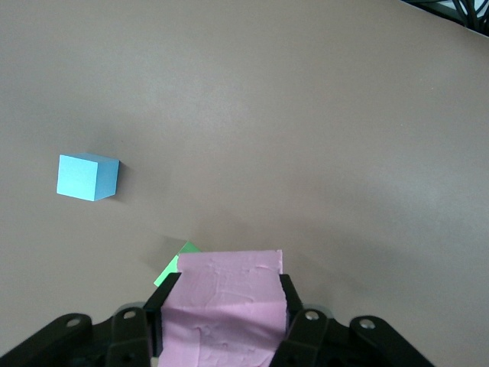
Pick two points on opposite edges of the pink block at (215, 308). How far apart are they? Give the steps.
Actual size ≈ 5.5 cm
Edges: (162, 308), (286, 308)
Size in pixels = 286 - 162 = 124 px
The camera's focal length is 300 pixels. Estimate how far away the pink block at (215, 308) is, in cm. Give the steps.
Distance from the camera = focal length · actual size / size in pixels = 300 · 5.5 / 124 = 13.3 cm
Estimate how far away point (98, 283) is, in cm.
52.0
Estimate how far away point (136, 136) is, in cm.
47.5
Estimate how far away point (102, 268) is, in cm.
51.5
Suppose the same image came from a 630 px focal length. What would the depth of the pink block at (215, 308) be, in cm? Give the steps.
Distance from the camera = focal length · actual size / size in pixels = 630 · 5.5 / 124 = 27.9 cm
